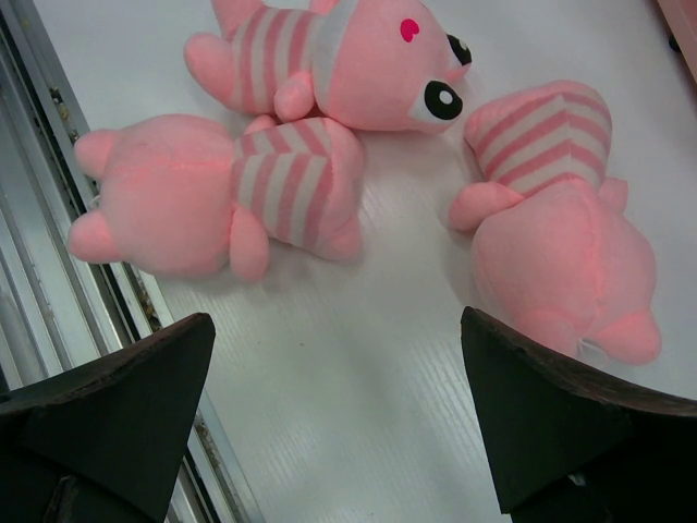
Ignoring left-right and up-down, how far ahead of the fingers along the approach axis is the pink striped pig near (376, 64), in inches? 7.4
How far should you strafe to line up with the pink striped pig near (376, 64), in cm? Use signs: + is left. -2.2
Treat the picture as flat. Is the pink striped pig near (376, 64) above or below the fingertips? above
